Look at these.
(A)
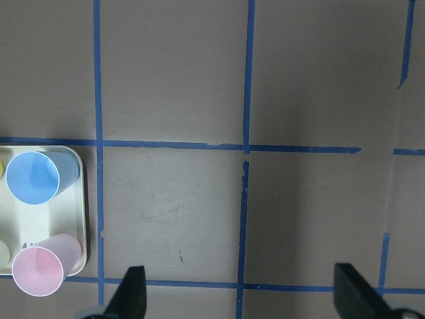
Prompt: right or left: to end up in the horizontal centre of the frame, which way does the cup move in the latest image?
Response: right

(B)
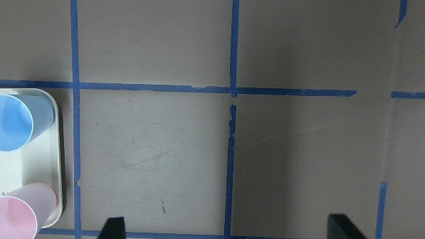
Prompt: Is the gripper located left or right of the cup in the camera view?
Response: right

